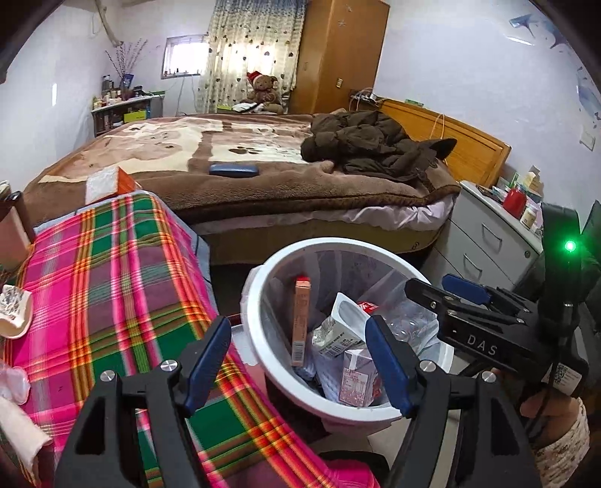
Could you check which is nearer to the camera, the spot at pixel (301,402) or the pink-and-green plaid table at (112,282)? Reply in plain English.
Of the pink-and-green plaid table at (112,282) and the spot at pixel (301,402), the one nearer the lens is the spot at pixel (301,402).
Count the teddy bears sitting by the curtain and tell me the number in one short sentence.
There is one teddy bear by the curtain.
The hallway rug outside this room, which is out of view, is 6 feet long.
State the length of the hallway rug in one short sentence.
The hallway rug is 6 feet long.
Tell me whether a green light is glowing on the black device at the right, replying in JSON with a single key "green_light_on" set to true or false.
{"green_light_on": true}
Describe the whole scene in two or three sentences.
This is a lived-in bedroom with a large bed covered by a brown and cream blanket, a wooden headboard, a wardrobe and a patterned curtain. In the foreground, a white bin with a clear liner holds boxes and plastic packaging, next to a surface draped in bright plaid cloth. Black gripper jaws with blue pads reach in from the bottom, and a hand holds another black device at the right.
